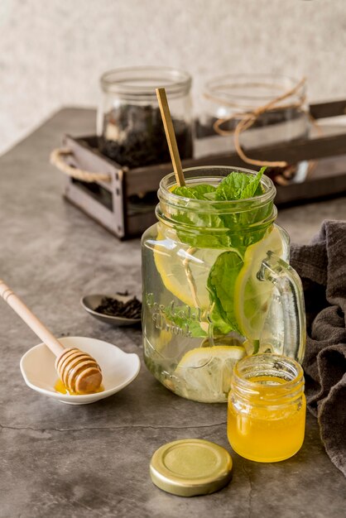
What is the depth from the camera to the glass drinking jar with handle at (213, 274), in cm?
67.0
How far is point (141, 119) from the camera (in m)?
0.94
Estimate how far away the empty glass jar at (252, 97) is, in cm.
98.4
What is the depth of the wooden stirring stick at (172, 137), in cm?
68.2
